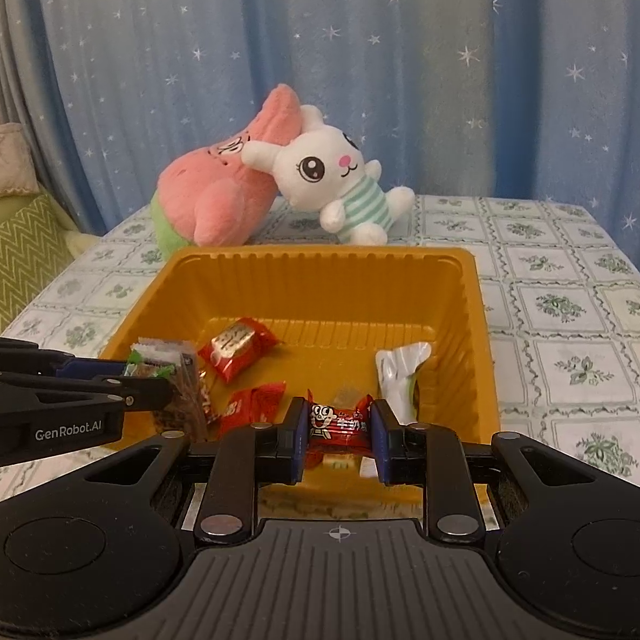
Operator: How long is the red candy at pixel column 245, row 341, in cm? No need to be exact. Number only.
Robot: 5
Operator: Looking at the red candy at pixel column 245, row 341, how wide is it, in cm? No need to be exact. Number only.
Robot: 4
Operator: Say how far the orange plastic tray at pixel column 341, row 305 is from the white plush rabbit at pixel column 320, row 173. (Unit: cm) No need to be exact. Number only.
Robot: 15
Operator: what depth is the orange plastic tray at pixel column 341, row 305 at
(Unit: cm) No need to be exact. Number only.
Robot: 36
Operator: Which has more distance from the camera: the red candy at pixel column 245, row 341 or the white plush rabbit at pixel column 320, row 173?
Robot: white plush rabbit
